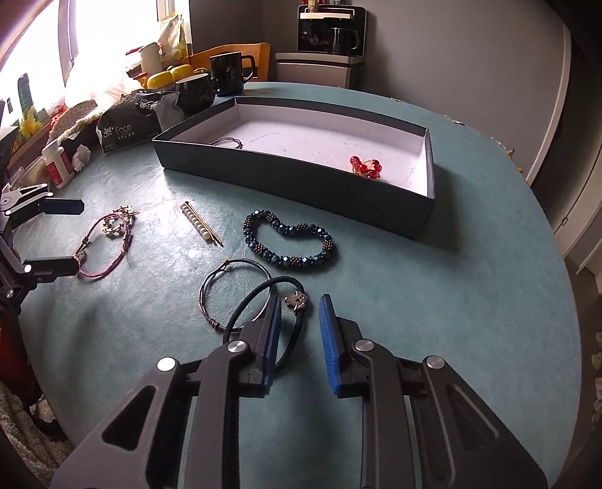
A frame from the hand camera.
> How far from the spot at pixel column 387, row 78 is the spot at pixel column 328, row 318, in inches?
Close to 58.8 inches.
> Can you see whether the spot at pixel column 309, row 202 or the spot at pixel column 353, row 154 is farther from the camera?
the spot at pixel column 353, row 154
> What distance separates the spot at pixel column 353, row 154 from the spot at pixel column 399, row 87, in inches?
50.5 inches
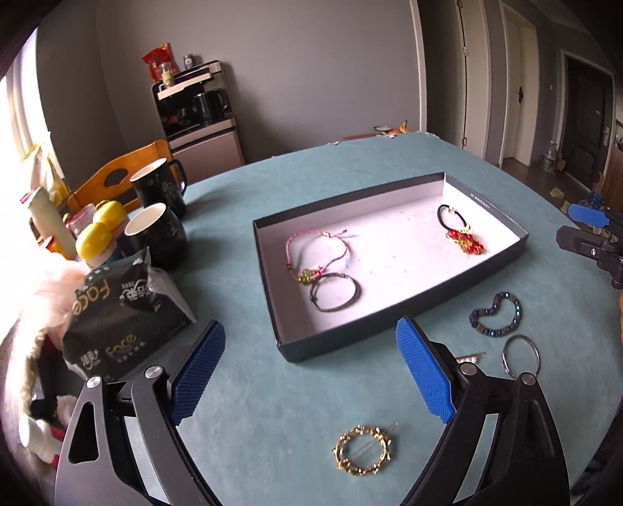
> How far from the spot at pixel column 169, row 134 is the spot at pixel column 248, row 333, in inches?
Close to 53.1 inches.
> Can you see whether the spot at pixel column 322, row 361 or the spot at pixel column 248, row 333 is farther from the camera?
the spot at pixel column 248, row 333
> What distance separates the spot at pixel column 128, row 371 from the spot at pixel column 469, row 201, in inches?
18.9 inches
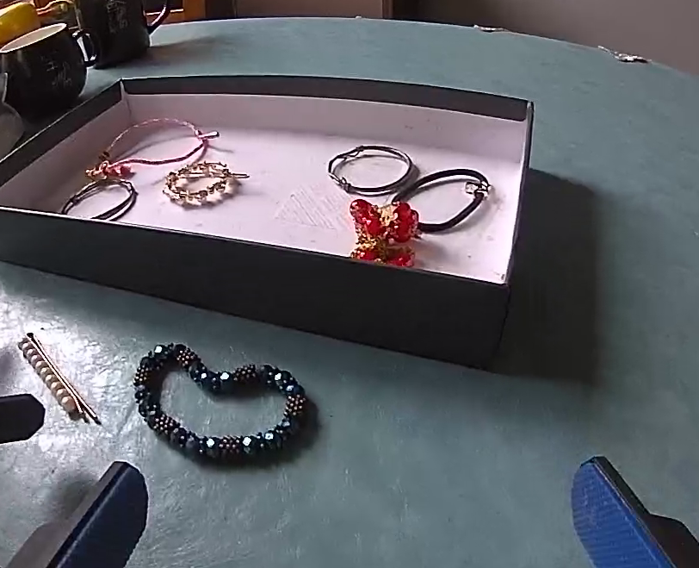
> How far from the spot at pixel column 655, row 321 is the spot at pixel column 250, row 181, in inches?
Close to 8.8 inches.
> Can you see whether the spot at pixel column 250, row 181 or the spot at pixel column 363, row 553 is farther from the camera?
the spot at pixel column 250, row 181
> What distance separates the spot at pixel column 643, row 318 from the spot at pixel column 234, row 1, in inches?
48.5 inches
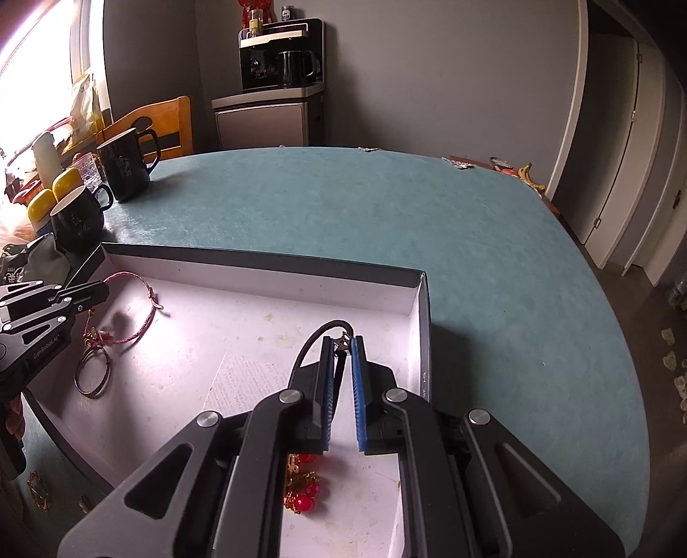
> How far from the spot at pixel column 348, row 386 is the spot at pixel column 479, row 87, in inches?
Close to 53.9 inches.
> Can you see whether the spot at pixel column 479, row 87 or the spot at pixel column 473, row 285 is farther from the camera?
the spot at pixel column 479, row 87
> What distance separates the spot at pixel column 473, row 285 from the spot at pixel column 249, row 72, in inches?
53.7 inches
